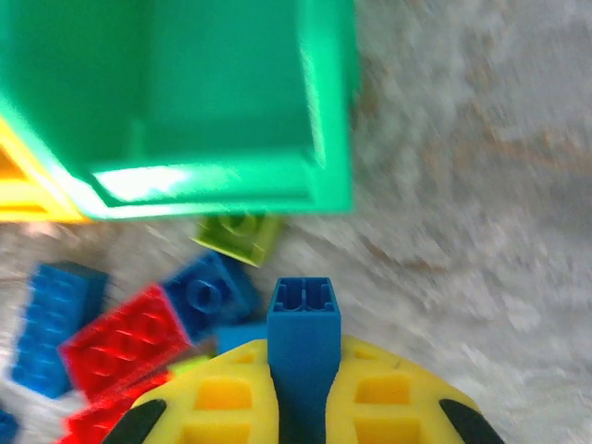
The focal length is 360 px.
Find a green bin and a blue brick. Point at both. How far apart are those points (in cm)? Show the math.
Green bin: at (324, 111), depth ≈ 10.8 cm
Blue brick: at (302, 324), depth ≈ 7.7 cm
Offset in the image plane ≈ 5.5 cm
Depth offset = 10.8 − 7.7 = 3.1 cm
Total distance = √(offset in the image plane² + depth offset²) = √(5.5² + 3.1²) = 6.3 cm
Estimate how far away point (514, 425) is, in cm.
14.7
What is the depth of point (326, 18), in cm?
9.4
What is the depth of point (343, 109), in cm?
10.8
